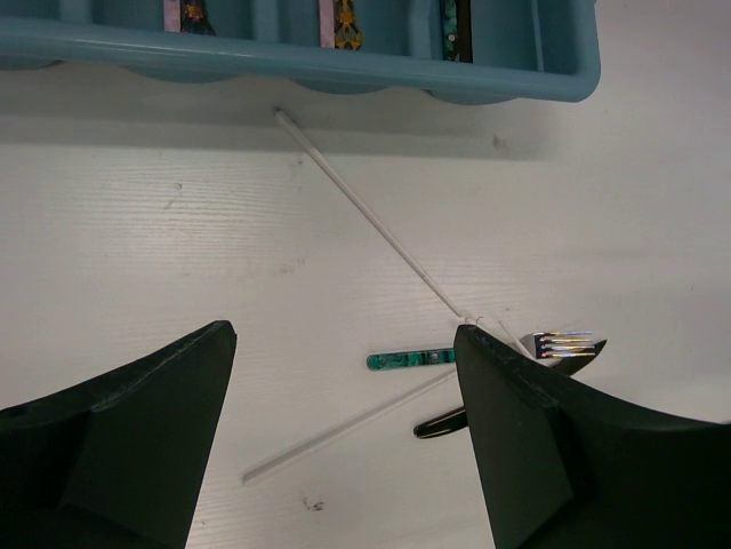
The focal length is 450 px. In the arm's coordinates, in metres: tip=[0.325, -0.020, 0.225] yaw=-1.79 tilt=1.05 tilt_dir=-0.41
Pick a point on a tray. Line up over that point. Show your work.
Tray: pixel (344, 69)
Going straight down, the gripper lands at: (272, 338)
Offset right in the picture ~ 0.029 m
Offset up in the picture ~ 0.171 m
Picture right, in the arm's axes = (cos(yaw), sin(yaw)) = (cos(-1.79), sin(-1.79)) = (-0.217, -0.976)
Picture up, in the arm's axes = (-sin(yaw), cos(yaw)) = (0.976, -0.217)
Move = offset right * picture right + offset up * picture up = 0.029 * (-0.217, -0.976) + 0.171 * (0.976, -0.217) = (0.161, -0.065) m
New position = tip + move = (0.325, -0.020) + (0.161, -0.065) = (0.486, -0.085) m
Length of the move = sqrt(0.161**2 + (-0.065)**2) = 0.174 m
Lined up before moving (within 0.02 m)? 0.174 >= 0.02, so no
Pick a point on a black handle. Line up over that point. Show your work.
Black handle: pixel (440, 424)
Going straight down, the gripper lands at: (272, 338)
Offset right in the picture ~ 0.142 m
Offset up in the picture ~ -0.072 m
Picture right, in the arm's axes = (cos(yaw), sin(yaw)) = (cos(-1.79), sin(-1.79)) = (-0.217, -0.976)
Picture up, in the arm's axes = (-sin(yaw), cos(yaw)) = (0.976, -0.217)
Move = offset right * picture right + offset up * picture up = 0.142 * (-0.217, -0.976) + (-0.072) * (0.976, -0.217) = (-0.101, -0.123) m
New position = tip + move = (0.325, -0.020) + (-0.101, -0.123) = (0.224, -0.143) m
Length of the move = sqrt((-0.101)**2 + (-0.123)**2) = 0.159 m
Lined up before moving (within 0.02 m)? 0.159 >= 0.02, so no
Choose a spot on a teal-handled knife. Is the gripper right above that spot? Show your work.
Teal-handled knife: pixel (411, 360)
Going straight down, the gripper lands at: (272, 338)
Offset right in the picture ~ 0.114 m
Offset up in the picture ~ -0.018 m
Picture right, in the arm's axes = (cos(yaw), sin(yaw)) = (cos(-1.79), sin(-1.79)) = (-0.217, -0.976)
Picture up, in the arm's axes = (-sin(yaw), cos(yaw)) = (0.976, -0.217)
Move = offset right * picture right + offset up * picture up = 0.114 * (-0.217, -0.976) + (-0.018) * (0.976, -0.217) = (-0.042, -0.107) m
New position = tip + move = (0.325, -0.020) + (-0.042, -0.107) = (0.283, -0.127) m
Length of the move = sqrt((-0.042)**2 + (-0.107)**2) = 0.115 m
Lined up (within 0.02 m)? 0.115 >= 0.02, so no
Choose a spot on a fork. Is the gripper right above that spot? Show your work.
Fork: pixel (562, 344)
Going straight down, the gripper lands at: (272, 338)
Offset right in the picture ~ 0.271 m
Offset up in the picture ~ -0.005 m
Picture right, in the arm's axes = (cos(yaw), sin(yaw)) = (cos(-1.79), sin(-1.79)) = (-0.217, -0.976)
Picture up, in the arm's axes = (-sin(yaw), cos(yaw)) = (0.976, -0.217)
Move = offset right * picture right + offset up * picture up = 0.271 * (-0.217, -0.976) + (-0.005) * (0.976, -0.217) = (-0.064, -0.263) m
New position = tip + move = (0.325, -0.020) + (-0.064, -0.263) = (0.261, -0.283) m
Length of the move = sqrt((-0.064)**2 + (-0.263)**2) = 0.271 m
Lined up (within 0.02 m)? 0.271 >= 0.02, so no
